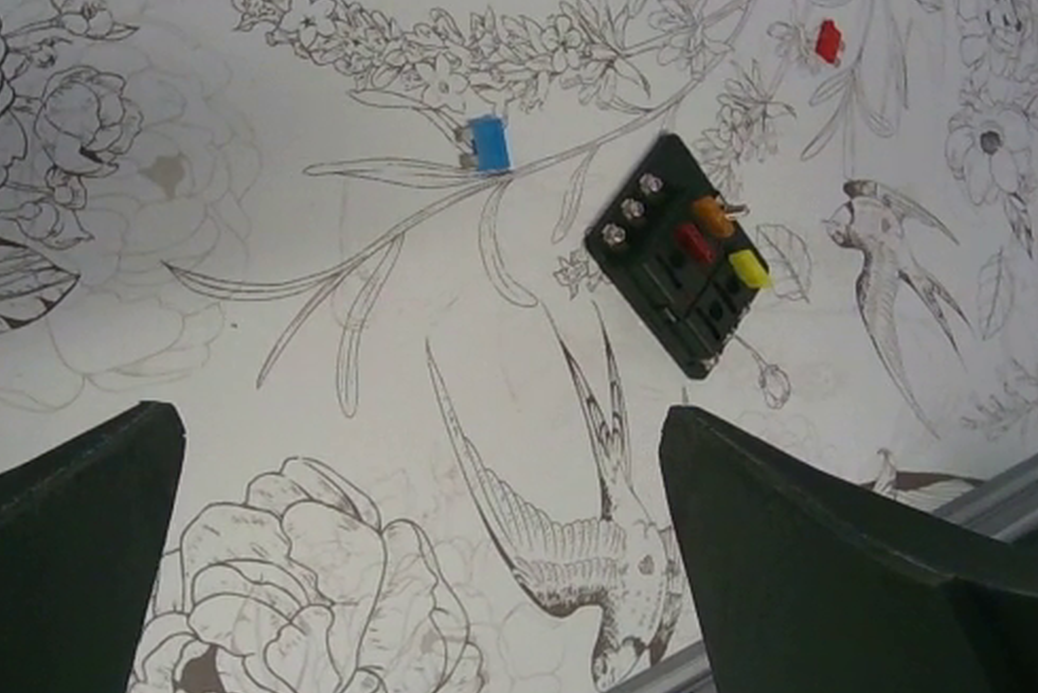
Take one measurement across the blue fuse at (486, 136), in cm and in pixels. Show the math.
Actual span ≈ 2.0 cm
Opposite edges: (483, 117), (492, 171)
Span in pixels = √((492 − 483)² + (171 − 117)²) = 55 px
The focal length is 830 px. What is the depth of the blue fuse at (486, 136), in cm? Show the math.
Depth = focal length × actual span ÷ span in pixels = 830 × 2.0 ÷ 55 = 30.2 cm
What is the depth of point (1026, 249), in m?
0.512
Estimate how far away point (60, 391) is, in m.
0.236
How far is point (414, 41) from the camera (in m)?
0.297
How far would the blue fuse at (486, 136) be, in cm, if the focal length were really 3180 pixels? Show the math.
Depth = focal length × actual span ÷ span in pixels = 3180 × 2.0 ÷ 55 = 115.6 cm
